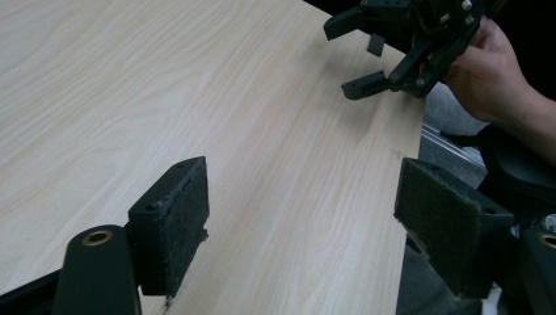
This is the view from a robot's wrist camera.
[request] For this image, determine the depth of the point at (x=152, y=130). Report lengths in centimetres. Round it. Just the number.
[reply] 23
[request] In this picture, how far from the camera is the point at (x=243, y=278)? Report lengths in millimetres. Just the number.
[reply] 194
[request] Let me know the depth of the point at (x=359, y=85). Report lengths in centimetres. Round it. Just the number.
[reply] 27
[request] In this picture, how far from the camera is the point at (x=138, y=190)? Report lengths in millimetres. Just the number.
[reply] 205
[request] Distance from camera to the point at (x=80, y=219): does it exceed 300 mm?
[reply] No.
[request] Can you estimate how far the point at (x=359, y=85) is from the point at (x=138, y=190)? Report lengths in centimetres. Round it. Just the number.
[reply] 21
